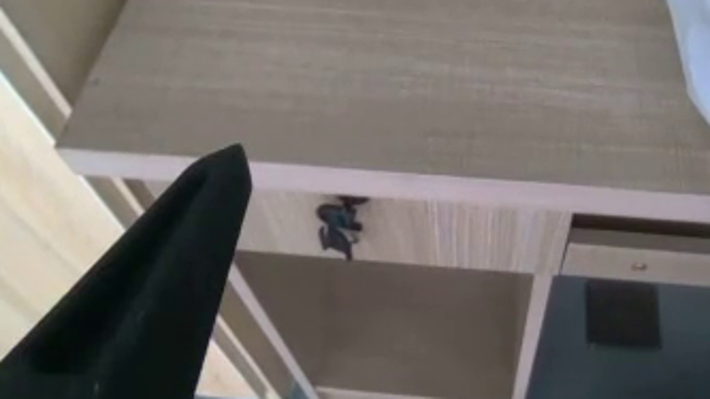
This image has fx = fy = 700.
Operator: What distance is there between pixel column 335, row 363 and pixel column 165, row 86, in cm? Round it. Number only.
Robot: 60
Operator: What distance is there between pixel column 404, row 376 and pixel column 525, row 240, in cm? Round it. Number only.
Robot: 53
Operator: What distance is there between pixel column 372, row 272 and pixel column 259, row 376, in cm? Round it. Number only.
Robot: 21
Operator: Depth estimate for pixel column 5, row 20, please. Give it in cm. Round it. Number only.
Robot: 44
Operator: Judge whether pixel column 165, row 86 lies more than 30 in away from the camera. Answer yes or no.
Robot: No
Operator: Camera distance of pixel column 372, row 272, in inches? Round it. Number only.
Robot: 40
